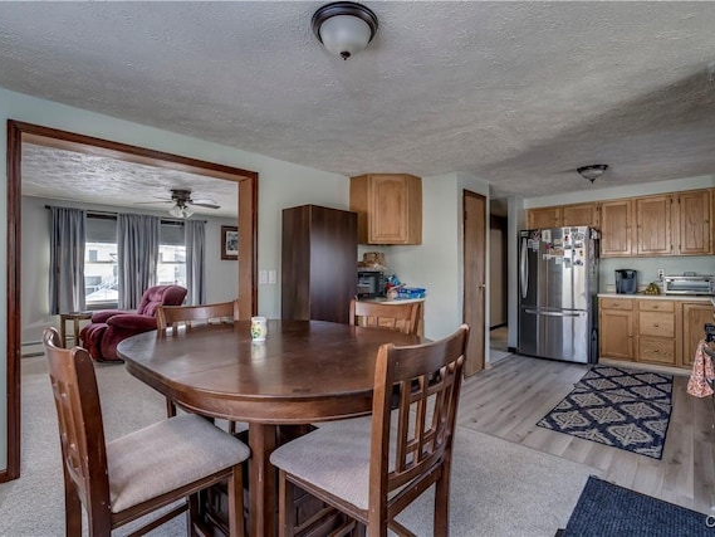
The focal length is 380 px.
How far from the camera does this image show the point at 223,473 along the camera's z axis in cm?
128

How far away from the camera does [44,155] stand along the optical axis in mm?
3374

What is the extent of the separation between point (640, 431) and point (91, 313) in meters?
6.17

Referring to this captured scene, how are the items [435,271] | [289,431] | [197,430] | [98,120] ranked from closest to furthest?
1. [197,430]
2. [289,431]
3. [98,120]
4. [435,271]

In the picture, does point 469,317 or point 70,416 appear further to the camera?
point 469,317

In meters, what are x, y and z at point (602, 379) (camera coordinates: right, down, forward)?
(2.64, 1.19, 4.10)

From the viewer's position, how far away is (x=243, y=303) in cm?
340

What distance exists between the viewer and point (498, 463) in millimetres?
2328

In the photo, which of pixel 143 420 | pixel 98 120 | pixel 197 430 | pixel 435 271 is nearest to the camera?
pixel 197 430

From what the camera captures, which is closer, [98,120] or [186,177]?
[98,120]

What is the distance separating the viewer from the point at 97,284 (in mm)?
5973

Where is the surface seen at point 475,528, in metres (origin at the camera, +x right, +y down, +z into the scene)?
(0.54, 1.20, 1.74)

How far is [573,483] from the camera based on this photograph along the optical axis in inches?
83.2

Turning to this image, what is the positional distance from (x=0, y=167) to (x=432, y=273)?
363 cm

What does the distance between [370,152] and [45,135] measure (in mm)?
2266

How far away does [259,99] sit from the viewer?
2.26m

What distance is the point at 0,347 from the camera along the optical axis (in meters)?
2.12

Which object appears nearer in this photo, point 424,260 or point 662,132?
point 662,132

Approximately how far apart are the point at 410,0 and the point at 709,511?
2716mm

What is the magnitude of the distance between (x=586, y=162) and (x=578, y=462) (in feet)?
8.98

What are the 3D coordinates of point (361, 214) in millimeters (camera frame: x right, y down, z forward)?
(41, -599, 4196)

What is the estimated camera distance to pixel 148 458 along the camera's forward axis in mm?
1239

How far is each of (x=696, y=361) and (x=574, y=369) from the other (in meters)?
2.46
